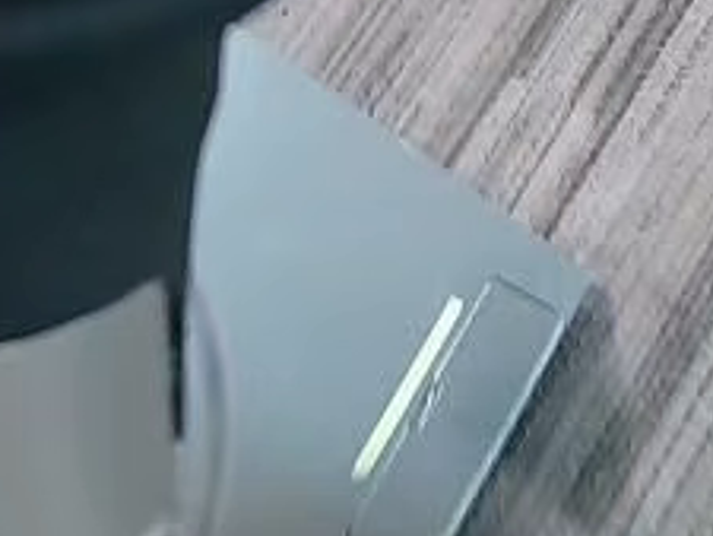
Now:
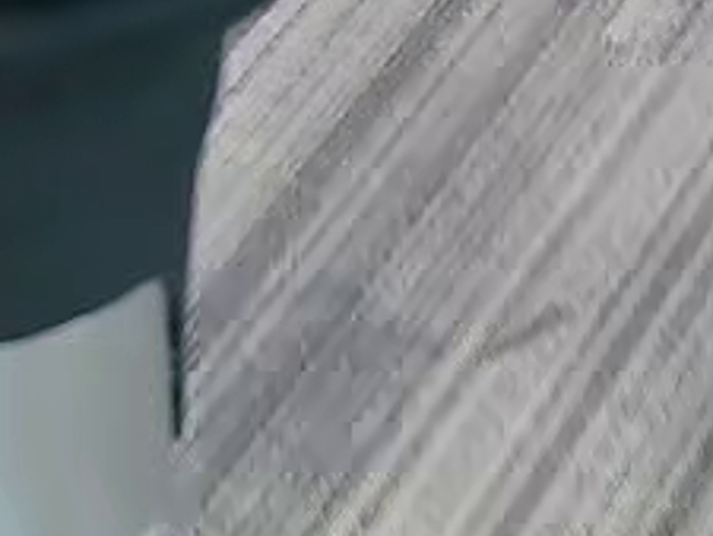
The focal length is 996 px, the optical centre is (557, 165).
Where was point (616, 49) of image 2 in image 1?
out of view
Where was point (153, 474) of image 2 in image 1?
on the gripper
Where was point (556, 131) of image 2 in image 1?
out of view
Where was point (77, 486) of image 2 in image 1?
on the gripper
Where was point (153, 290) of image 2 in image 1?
on the gripper
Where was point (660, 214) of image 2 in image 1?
out of view
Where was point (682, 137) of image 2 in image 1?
out of view
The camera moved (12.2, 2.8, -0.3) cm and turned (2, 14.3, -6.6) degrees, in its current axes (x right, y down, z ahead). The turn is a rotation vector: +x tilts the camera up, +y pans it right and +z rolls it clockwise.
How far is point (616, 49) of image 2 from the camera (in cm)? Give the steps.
Same point in image 1: out of view, so can't triangulate
Depth ≈ 60.6 cm
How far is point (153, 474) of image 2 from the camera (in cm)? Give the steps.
Same point in image 1: it moves with the camera, so can't triangulate
Depth ≈ 7.1 cm
